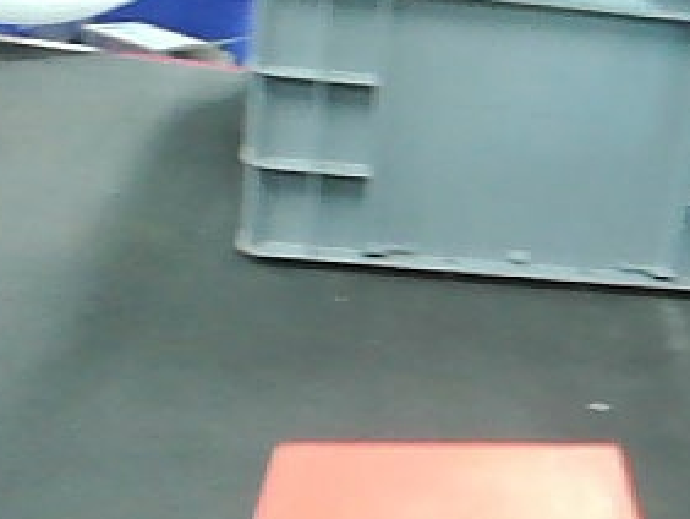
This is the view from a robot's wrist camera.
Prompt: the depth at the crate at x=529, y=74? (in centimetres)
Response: 81.3cm.

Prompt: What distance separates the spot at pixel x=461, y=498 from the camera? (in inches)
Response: 4.0in.

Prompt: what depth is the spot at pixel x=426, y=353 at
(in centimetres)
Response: 73.8cm.

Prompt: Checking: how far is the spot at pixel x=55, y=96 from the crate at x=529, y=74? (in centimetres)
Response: 56.8cm.

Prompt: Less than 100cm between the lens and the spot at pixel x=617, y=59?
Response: Yes.

